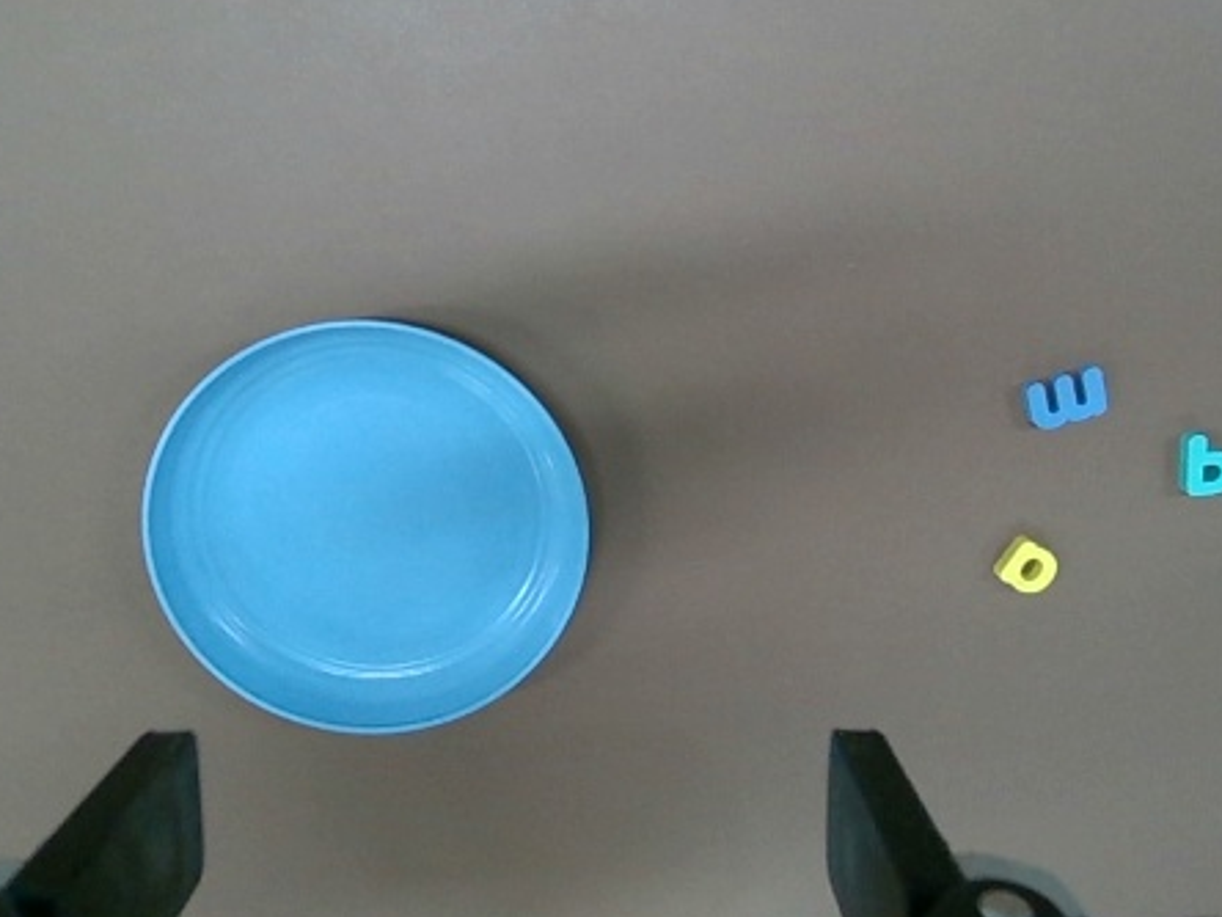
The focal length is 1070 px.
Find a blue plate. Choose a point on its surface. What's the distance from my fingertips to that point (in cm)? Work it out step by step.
Where the fingertips would meet: at (516, 754), depth ≈ 16.4 cm
Blue plate: at (364, 516), depth ≈ 49.4 cm
Forward = object depth − fingertip depth = 49.4 − 16.4 = 33.0 cm
Right of the fingertips ≈ -9.1 cm
Down from the fingertips ≈ 1.4 cm
Distance = √(forward² + right² + down²) = √(33.0² + (-9.1)² + 1.4²) = 34.3 cm
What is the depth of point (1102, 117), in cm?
47.3
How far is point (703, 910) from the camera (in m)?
0.558
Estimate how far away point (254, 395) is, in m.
0.475
